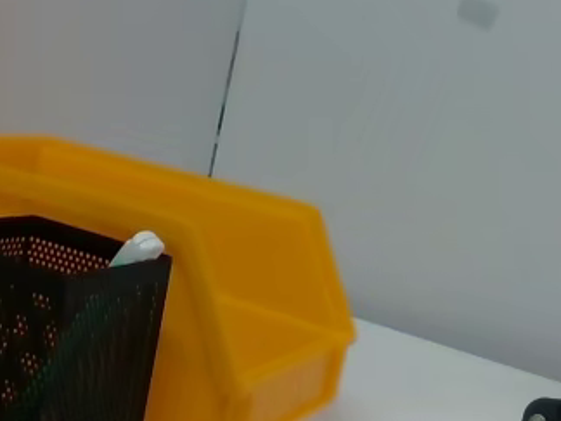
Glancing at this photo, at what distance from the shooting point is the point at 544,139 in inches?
33.31

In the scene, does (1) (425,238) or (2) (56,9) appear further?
(1) (425,238)

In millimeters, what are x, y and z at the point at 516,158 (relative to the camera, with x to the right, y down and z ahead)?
(188, -42, 853)

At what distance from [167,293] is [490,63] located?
0.51m

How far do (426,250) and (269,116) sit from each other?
0.17 meters

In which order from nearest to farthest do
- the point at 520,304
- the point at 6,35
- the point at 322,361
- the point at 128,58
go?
the point at 322,361 < the point at 6,35 < the point at 128,58 < the point at 520,304

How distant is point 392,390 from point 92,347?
13.83 inches

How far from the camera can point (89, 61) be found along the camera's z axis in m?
0.72

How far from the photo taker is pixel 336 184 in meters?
0.90

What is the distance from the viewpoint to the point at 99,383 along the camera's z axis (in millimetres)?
385

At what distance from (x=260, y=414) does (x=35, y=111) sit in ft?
1.00

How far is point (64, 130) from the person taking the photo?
2.350ft

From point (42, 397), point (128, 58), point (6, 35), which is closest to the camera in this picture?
point (42, 397)

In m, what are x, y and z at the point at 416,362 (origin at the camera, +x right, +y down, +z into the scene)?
(0.097, 0.108, 0.769)

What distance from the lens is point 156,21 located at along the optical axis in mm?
788

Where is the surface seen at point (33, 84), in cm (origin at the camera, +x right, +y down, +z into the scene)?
(-15.9, -8.2, 67.2)

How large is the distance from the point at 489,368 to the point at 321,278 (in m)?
0.28

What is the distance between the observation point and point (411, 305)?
0.89 m

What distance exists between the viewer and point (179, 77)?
2.754 ft

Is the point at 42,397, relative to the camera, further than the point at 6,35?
No

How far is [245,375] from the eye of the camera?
441 millimetres

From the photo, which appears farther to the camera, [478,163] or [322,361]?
[478,163]

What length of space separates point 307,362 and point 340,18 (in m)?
0.45
